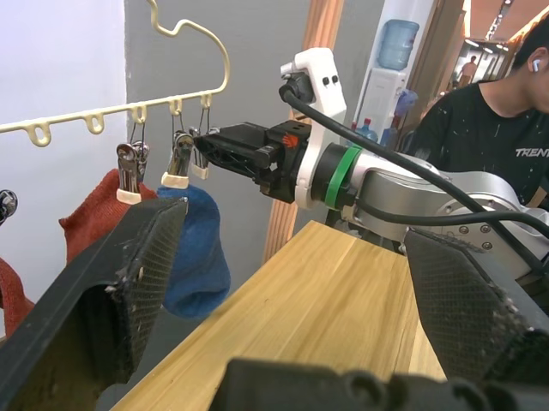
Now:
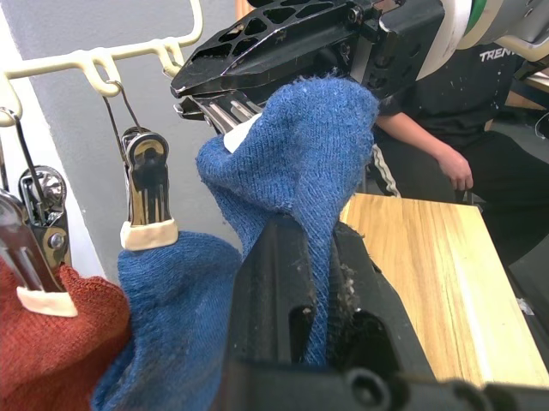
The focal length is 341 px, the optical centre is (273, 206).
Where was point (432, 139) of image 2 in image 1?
hidden
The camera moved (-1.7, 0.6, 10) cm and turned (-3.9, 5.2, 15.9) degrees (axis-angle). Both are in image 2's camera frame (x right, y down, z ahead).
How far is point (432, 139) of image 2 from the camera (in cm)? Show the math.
Match in image 1: hidden, so can't triangulate
Depth: about 88.8 cm
